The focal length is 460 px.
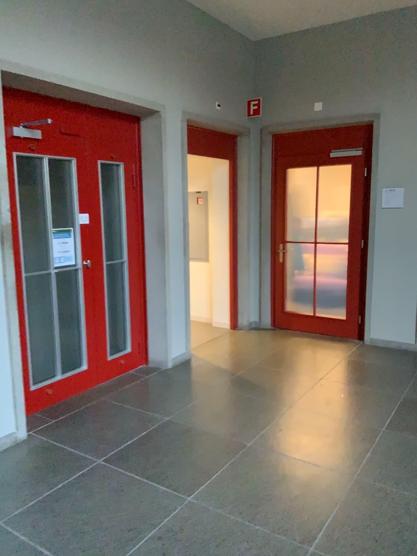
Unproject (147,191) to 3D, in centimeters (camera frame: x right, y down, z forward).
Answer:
(-55, -74, 426)

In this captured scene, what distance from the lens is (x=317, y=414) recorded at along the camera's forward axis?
3.45 metres

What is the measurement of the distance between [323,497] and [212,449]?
0.77 metres

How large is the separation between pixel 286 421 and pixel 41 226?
91.6 inches

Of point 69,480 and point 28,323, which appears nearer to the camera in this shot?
point 69,480

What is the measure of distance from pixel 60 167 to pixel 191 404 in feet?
6.95

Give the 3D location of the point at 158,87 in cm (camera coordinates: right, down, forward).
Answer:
(-44, -166, 414)

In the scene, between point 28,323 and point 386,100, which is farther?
point 386,100

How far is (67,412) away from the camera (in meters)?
3.50

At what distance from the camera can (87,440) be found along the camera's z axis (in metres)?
3.08

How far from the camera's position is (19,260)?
10.4ft

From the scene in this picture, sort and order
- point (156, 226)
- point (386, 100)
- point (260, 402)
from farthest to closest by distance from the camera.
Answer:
point (386, 100), point (156, 226), point (260, 402)

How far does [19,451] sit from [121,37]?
3162mm

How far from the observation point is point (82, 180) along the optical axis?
3793 mm

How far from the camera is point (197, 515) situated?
2.37m

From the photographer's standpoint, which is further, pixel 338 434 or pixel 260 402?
pixel 260 402

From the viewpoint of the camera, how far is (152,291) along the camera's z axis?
4.44 meters

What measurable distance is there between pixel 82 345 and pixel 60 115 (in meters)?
1.87

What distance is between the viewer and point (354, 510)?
2383mm

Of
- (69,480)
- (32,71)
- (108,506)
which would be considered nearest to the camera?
(108,506)

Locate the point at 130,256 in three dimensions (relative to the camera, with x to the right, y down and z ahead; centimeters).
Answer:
(-73, -15, 438)

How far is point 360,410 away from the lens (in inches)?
138

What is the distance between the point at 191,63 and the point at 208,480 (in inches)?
149
